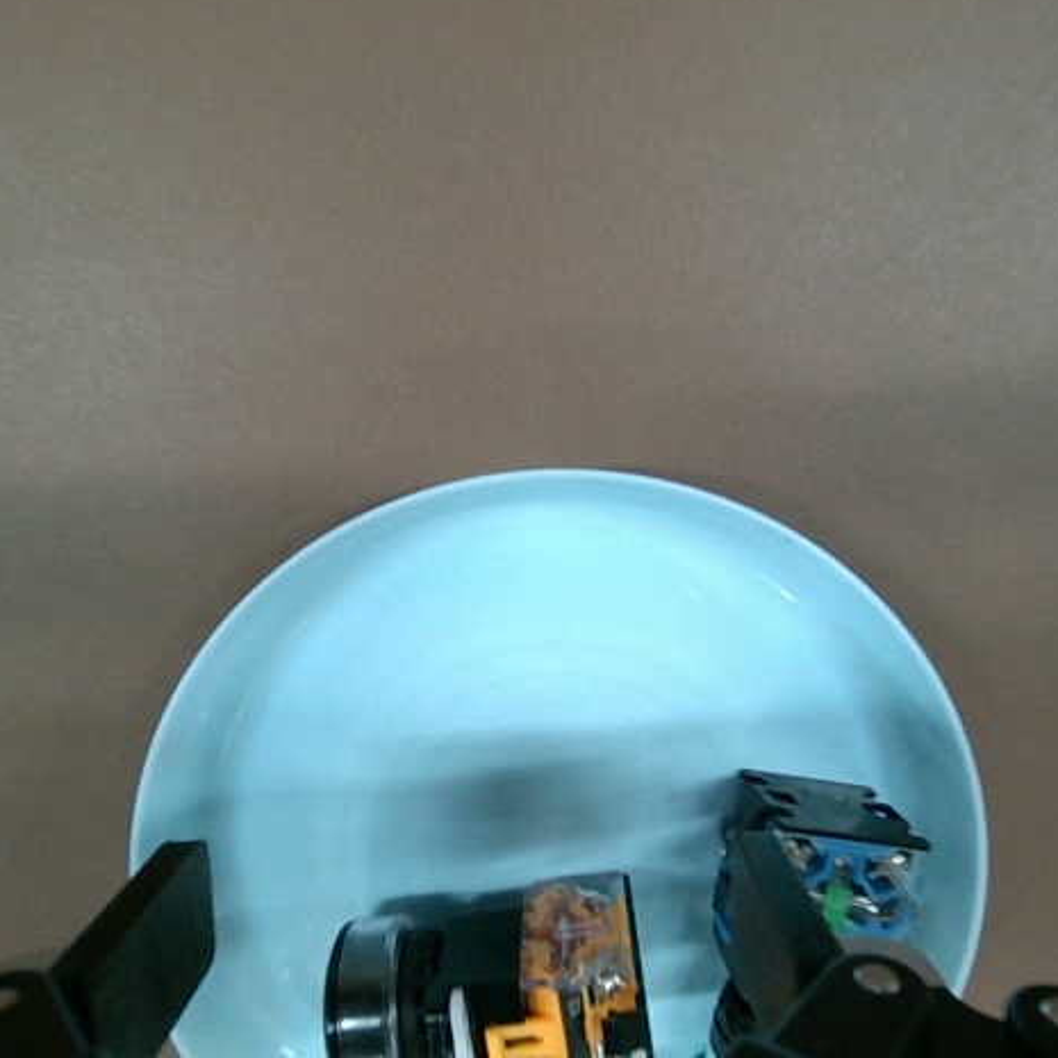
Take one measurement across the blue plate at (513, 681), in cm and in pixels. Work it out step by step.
Actual size ~ 17.5 cm
Opposite edges: (146, 764), (972, 764)
Size in the image = 972 - 146 = 826 px
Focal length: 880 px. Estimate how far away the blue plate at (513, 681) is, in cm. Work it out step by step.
Distance from the camera = focal length * actual size / size in the image = 880 * 17.5 / 826 = 18.6 cm
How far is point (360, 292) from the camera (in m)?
0.19
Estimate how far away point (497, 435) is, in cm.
19.5
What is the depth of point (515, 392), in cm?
19.3
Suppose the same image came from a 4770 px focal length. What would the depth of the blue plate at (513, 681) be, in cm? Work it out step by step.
Distance from the camera = focal length * actual size / size in the image = 4770 * 17.5 / 826 = 101.1 cm
